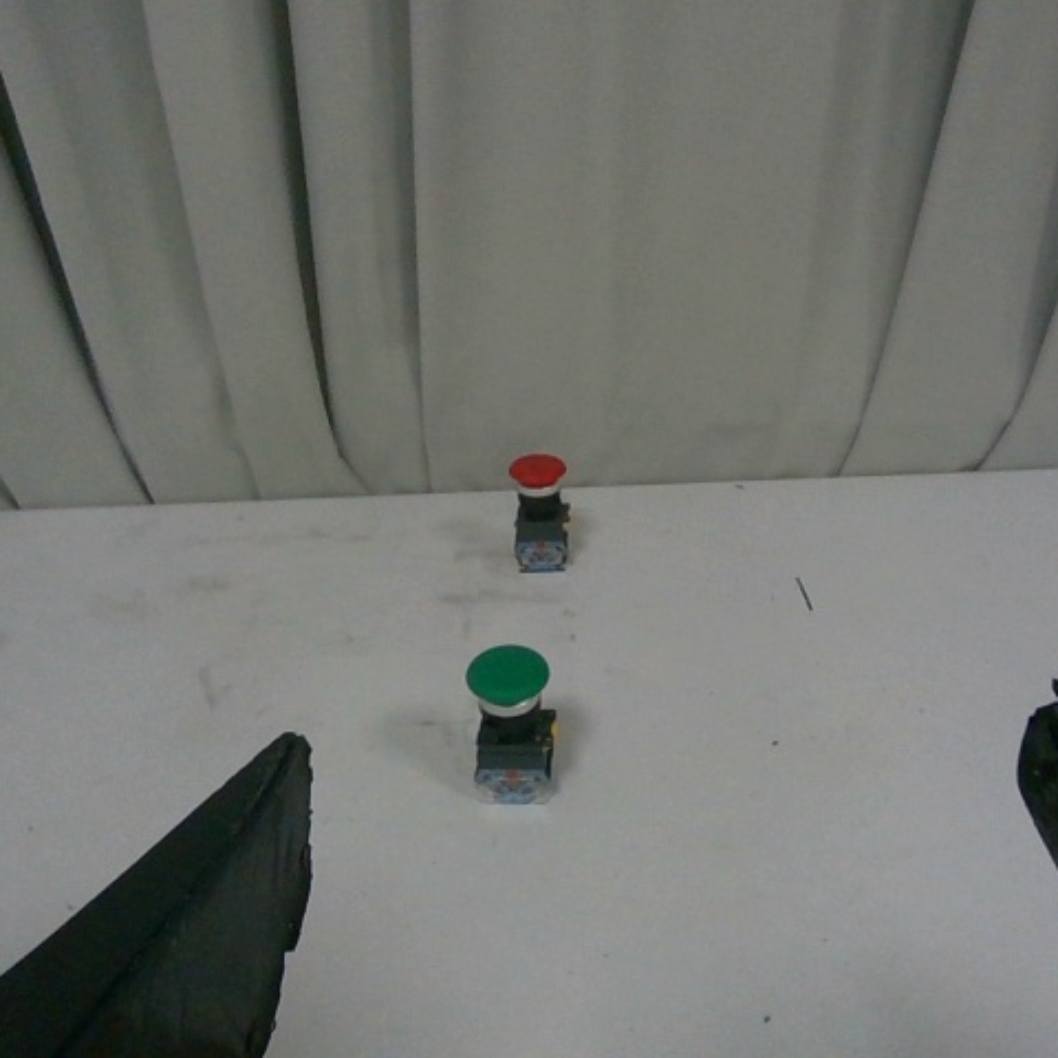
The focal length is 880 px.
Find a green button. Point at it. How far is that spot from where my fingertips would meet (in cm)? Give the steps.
Where the fingertips would meet: at (632, 736), depth ≈ 10.0 cm
Green button: at (510, 673), depth ≈ 40.0 cm
Forward = object depth − fingertip depth = 40.0 − 10.0 = 30.0 cm
Right of the fingertips ≈ -3.2 cm
Down from the fingertips ≈ 3.8 cm
Straight-line distance = √(forward² + right² + down²) = √(30.0² + (-3.2)² + 3.8²) = 30.4 cm
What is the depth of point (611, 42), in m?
0.52
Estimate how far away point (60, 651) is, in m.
0.55
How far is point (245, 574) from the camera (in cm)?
61.9
